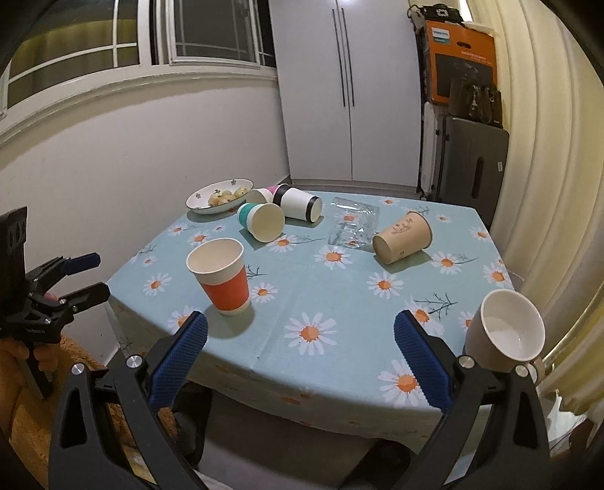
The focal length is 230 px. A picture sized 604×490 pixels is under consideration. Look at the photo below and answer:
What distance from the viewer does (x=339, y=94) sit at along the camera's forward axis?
130.3 cm

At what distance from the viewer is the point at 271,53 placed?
4.110 feet

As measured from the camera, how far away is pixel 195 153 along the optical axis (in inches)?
35.63

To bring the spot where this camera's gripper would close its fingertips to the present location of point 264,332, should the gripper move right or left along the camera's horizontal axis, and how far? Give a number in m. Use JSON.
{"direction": "left", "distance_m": 0.046}

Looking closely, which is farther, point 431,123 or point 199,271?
point 431,123

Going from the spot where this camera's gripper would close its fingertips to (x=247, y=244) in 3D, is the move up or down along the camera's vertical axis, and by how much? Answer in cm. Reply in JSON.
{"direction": "up", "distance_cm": 4.9}

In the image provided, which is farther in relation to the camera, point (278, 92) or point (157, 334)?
point (278, 92)

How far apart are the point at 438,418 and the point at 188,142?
1144 millimetres

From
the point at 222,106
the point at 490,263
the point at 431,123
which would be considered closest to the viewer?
the point at 490,263

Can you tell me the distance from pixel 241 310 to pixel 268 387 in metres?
0.114

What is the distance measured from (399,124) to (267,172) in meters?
0.980

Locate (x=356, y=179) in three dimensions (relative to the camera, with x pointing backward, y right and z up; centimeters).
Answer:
(-165.0, 43.1, 53.1)

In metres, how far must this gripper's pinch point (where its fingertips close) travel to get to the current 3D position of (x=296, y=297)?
0.200

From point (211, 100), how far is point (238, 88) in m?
0.254

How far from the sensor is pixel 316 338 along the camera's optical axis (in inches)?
10.51

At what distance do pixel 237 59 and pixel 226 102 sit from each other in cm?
37.5

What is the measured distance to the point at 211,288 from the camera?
0.882ft

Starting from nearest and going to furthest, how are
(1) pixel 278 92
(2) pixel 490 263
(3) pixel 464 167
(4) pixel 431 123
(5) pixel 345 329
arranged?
(5) pixel 345 329
(2) pixel 490 263
(3) pixel 464 167
(4) pixel 431 123
(1) pixel 278 92

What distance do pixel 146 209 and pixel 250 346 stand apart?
0.740 meters

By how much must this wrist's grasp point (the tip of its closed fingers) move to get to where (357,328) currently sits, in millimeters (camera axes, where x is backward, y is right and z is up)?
(-142, 71, -61)

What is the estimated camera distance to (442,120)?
0.898 meters

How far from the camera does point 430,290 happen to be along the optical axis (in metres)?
0.300

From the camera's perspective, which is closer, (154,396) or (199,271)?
(154,396)

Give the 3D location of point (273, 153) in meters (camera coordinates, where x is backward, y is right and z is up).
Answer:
(-1.560, -0.187, 0.695)

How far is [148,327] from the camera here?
325 millimetres

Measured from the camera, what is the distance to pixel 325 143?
1560 mm

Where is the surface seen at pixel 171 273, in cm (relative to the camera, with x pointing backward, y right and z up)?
(-40.0, -24.8, -4.5)
